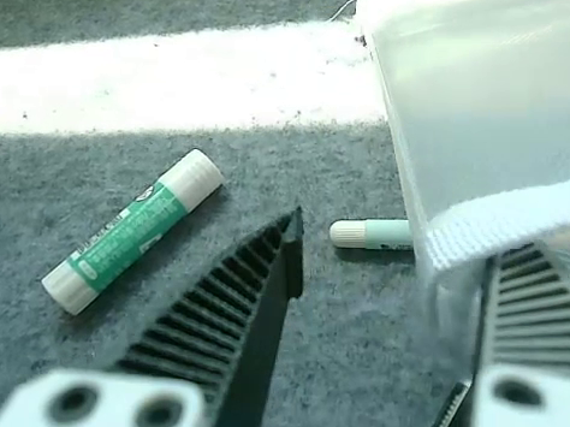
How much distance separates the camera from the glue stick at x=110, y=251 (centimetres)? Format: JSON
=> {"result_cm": 21.2}
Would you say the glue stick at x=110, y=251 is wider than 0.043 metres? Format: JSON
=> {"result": false}
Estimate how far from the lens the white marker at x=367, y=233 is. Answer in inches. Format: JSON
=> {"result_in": 8.5}
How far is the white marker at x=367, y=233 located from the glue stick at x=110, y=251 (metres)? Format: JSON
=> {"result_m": 0.101}
